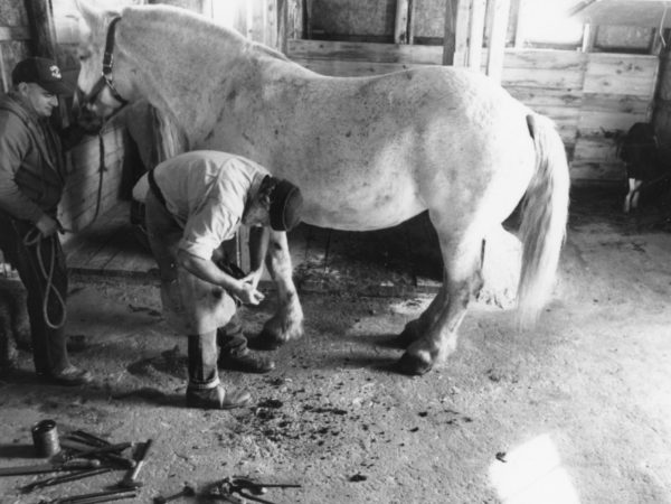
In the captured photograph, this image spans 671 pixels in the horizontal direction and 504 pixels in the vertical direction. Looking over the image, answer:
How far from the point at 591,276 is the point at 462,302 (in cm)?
225

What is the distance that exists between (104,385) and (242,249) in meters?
1.54

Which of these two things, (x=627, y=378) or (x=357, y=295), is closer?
(x=627, y=378)

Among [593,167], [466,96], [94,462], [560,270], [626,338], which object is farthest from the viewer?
[593,167]

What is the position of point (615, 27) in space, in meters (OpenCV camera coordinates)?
(3.94, -3.15, 7.88)

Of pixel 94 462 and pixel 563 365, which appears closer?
pixel 94 462

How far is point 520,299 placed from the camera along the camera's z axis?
12.7 ft

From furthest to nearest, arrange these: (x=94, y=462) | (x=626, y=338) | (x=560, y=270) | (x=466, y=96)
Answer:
(x=560, y=270) > (x=626, y=338) > (x=466, y=96) > (x=94, y=462)

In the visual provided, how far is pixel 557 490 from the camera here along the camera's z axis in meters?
2.77

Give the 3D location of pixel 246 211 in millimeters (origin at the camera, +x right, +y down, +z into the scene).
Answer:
(-441, -203, 2781)

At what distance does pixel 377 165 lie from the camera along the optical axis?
348 centimetres

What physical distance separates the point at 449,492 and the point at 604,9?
5352mm

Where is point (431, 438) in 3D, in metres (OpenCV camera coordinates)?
(0.53, 1.03, 3.11)

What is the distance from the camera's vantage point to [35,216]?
10.0ft

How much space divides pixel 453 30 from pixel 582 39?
3.98 m

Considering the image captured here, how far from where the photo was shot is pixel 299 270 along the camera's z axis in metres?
5.08

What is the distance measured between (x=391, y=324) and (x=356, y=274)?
754mm

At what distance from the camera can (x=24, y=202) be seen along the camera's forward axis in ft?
9.81

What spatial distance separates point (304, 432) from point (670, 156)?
6.51 m

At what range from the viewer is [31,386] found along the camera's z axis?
342 cm

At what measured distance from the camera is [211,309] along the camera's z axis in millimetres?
3102

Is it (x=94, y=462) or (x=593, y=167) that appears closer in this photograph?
(x=94, y=462)

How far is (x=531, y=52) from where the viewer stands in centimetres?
780
